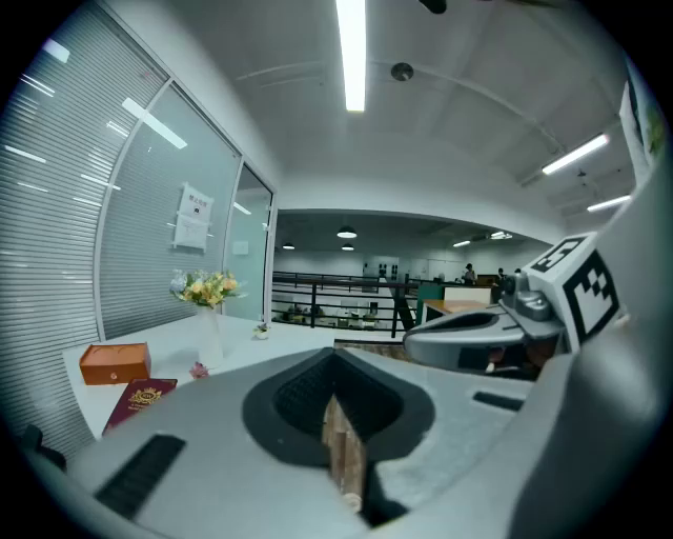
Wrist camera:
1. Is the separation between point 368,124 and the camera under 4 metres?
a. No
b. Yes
b
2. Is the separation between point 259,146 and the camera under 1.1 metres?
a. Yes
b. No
b
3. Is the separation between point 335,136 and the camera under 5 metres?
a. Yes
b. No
a
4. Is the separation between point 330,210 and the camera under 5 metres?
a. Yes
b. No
a
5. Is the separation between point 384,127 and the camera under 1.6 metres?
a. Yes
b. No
b
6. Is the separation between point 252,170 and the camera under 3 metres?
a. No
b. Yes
b
